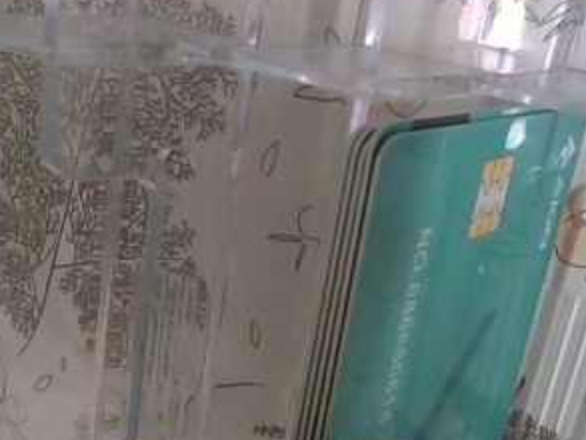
point (x=251, y=409) depth estimate (centimetres): 17
point (x=83, y=169) rearward offset from point (x=495, y=59) (centimetres): 5
point (x=119, y=45) ↔ point (x=17, y=325) distance (centimetres): 9
camera distance difference point (x=185, y=393) vs point (x=513, y=91) (centimetres): 6
point (x=17, y=325) vs point (x=119, y=45) nearer: point (x=119, y=45)
